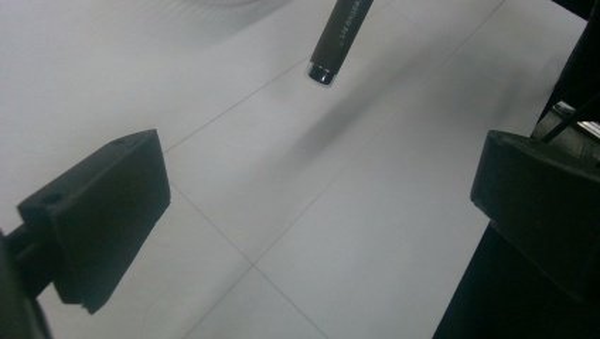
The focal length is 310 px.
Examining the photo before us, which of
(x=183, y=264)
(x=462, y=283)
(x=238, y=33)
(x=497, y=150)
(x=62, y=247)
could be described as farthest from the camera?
(x=238, y=33)

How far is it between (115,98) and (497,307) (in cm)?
29.5

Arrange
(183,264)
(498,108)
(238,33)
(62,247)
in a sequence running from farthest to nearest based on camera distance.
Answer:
1. (498,108)
2. (238,33)
3. (183,264)
4. (62,247)

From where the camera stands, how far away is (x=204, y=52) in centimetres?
25.0

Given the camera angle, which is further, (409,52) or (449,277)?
(409,52)

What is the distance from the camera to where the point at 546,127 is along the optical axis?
1234 millimetres

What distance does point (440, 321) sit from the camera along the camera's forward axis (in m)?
0.189

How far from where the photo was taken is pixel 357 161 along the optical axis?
0.767ft

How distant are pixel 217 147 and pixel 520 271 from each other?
0.758ft

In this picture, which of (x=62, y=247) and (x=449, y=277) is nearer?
(x=62, y=247)

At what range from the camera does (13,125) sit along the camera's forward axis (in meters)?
0.188

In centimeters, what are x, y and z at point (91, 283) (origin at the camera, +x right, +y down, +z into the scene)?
(-4.1, 2.3, 6.0)

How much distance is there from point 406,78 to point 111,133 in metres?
0.252

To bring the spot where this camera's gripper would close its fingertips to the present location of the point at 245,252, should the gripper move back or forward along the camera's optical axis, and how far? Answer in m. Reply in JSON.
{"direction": "forward", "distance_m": 0.076}

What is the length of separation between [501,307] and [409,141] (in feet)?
0.437

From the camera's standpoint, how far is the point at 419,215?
0.734 feet

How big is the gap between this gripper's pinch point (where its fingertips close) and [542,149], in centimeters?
6.4

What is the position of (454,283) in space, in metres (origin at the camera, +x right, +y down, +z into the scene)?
(0.104, 0.076, 0.204)

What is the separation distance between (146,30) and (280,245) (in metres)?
0.204

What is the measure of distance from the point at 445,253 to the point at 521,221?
0.516ft

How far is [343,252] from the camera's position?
0.198 metres

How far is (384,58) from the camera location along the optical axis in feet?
0.980

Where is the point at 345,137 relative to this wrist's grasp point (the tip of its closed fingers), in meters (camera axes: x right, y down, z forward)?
(0.031, -0.021, 0.134)

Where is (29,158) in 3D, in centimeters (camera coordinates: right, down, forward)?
(-16.1, -0.7, 18.1)

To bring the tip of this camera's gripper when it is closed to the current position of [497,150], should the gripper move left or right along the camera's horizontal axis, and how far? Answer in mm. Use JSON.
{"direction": "right", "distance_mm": 46}

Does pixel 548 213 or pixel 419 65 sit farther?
pixel 419 65

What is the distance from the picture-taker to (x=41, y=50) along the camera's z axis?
217 mm
